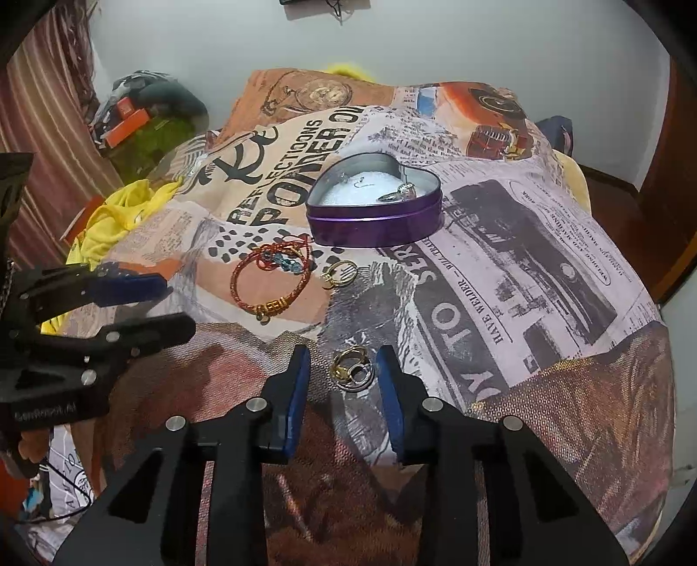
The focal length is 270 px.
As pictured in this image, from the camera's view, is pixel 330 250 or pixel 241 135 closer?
pixel 330 250

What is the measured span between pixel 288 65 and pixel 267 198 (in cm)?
138.1

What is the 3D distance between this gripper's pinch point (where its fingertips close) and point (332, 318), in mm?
35

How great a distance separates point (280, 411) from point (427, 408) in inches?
1.79

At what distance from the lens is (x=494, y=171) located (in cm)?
23.1

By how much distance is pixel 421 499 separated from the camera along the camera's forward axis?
8.2 centimetres

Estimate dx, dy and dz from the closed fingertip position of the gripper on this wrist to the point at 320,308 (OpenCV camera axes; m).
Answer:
(-0.013, -0.024, 0.036)

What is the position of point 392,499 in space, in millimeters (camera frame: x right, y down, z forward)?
(22, 87, 84)

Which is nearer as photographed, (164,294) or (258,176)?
(164,294)

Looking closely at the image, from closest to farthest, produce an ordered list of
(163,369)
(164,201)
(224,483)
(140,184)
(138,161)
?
(224,483) → (163,369) → (164,201) → (140,184) → (138,161)

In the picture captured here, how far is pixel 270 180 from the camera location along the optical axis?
0.277 m

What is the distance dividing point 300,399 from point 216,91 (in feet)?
5.998

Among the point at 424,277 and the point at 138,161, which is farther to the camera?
the point at 138,161

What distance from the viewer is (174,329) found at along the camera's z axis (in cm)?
11.9

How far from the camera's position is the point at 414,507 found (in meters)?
0.080

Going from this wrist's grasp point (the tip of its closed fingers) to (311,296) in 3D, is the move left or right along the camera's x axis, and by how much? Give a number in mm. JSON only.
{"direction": "left", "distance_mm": 19}

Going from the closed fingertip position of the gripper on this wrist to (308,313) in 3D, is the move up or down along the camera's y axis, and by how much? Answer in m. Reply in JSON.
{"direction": "up", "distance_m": 0.021}

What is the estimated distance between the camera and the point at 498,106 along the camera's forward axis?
1.483 ft

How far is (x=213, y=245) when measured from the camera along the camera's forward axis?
0.696 feet

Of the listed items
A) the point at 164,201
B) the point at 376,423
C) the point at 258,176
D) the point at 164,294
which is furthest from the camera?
the point at 164,201

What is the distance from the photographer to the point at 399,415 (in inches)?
2.96

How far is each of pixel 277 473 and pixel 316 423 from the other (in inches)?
1.25

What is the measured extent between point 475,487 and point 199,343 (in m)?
0.160

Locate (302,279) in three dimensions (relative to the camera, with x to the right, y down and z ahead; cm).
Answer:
(-2.4, -0.6, 18.0)

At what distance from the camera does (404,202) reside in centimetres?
16.7

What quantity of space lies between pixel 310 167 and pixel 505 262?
21.4cm

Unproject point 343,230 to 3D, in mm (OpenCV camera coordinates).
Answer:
(3, -40, 186)
